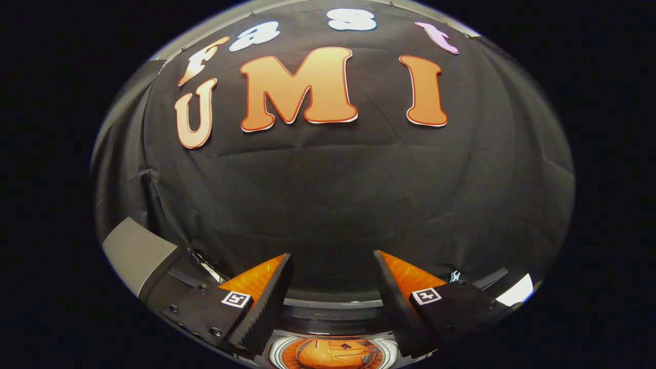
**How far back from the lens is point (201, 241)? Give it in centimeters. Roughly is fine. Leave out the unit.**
76

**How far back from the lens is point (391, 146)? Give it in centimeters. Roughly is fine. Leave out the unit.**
46

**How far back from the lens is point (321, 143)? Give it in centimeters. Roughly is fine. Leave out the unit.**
46

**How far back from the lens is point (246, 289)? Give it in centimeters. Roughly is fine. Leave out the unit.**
8

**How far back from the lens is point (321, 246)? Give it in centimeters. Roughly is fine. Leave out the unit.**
64

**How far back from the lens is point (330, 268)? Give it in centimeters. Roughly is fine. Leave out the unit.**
70

